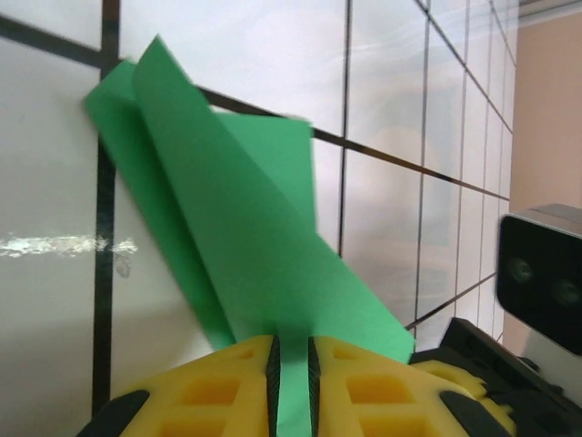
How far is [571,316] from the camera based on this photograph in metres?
0.119

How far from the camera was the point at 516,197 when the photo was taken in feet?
1.919

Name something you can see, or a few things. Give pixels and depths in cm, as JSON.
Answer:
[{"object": "folded paper", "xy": [245, 237], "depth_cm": 8.6}]

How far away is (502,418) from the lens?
0.368ft

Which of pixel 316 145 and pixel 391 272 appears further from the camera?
pixel 391 272

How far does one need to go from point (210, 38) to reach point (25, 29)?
0.146ft

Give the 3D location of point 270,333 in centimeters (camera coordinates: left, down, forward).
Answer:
(0.5, 3.1, 9.8)

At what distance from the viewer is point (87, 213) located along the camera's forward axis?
7.5 cm

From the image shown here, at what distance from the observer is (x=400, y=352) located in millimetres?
121

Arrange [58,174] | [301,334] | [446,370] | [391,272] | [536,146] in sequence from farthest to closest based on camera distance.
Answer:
1. [536,146]
2. [391,272]
3. [446,370]
4. [301,334]
5. [58,174]

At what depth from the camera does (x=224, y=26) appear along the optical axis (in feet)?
0.331

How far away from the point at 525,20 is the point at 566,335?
0.657 m

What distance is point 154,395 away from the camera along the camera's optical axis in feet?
0.206

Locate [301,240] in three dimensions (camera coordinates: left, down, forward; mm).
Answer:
(-3, 5, 87)

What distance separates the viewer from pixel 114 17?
0.254 ft

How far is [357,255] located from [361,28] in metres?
0.104

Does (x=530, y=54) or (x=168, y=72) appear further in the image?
(x=530, y=54)

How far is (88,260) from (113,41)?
1.87 inches
